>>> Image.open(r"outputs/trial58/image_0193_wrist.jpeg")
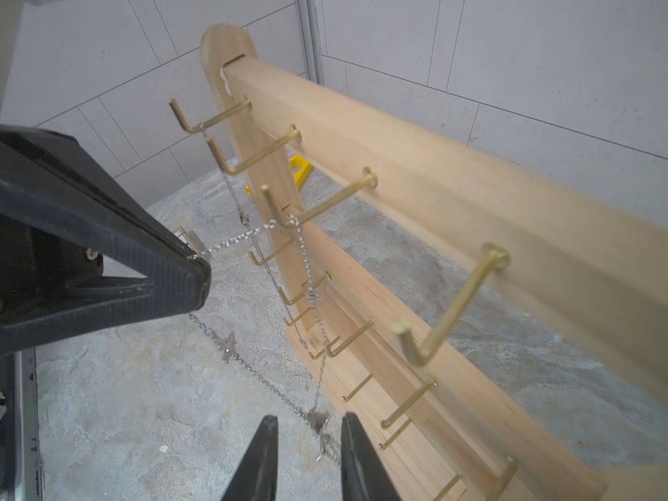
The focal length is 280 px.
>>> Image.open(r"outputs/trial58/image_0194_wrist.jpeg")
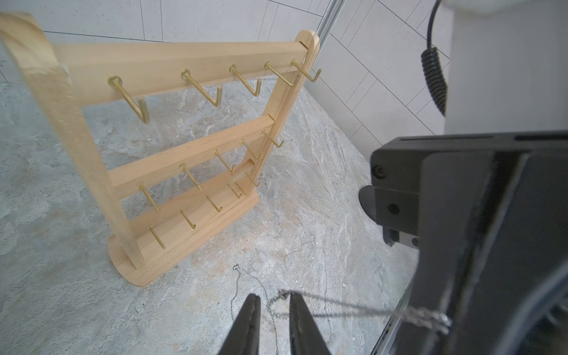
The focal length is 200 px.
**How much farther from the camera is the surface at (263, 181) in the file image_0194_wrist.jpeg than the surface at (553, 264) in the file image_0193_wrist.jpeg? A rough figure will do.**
38 cm

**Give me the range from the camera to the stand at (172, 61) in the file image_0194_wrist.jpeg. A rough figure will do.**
roughly 12 cm

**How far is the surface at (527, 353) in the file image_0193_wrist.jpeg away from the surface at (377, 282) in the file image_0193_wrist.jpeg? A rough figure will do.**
roughly 25 cm

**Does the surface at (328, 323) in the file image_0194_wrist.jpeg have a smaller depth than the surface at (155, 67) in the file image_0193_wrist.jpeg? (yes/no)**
yes

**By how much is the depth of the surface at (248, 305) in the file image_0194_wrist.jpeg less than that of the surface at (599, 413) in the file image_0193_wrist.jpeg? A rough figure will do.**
19 cm

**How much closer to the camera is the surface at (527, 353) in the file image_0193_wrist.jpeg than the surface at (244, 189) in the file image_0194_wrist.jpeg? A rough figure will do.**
7 cm

